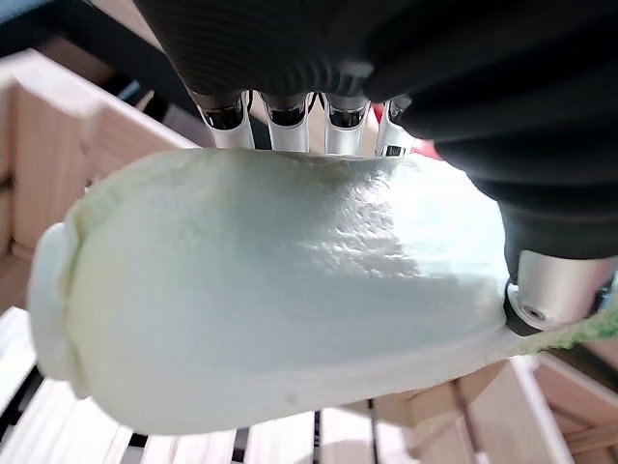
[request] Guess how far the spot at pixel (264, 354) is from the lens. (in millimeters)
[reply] 87 millimeters
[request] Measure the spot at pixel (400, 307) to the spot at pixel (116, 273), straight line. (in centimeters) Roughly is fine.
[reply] 9 centimeters
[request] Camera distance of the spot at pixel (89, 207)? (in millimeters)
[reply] 96 millimeters
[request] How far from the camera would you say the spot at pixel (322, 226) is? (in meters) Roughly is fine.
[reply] 0.10 meters
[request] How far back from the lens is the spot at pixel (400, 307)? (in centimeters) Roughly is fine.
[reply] 10 centimeters
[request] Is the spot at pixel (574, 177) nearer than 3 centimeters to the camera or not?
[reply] no
